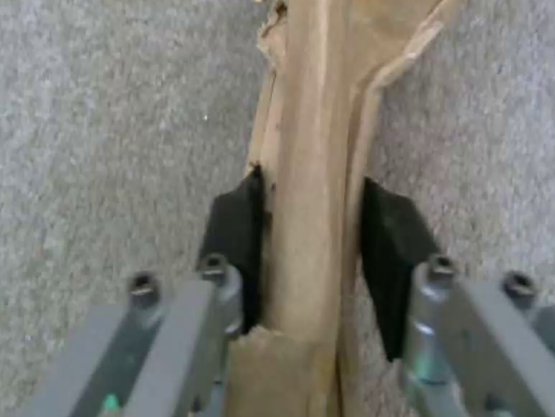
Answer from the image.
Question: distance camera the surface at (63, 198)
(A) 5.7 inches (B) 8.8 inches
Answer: (A) 5.7 inches

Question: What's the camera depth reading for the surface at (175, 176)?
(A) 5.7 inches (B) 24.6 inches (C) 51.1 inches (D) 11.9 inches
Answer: (A) 5.7 inches

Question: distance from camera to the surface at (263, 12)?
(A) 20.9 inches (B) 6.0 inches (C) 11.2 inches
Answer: (B) 6.0 inches

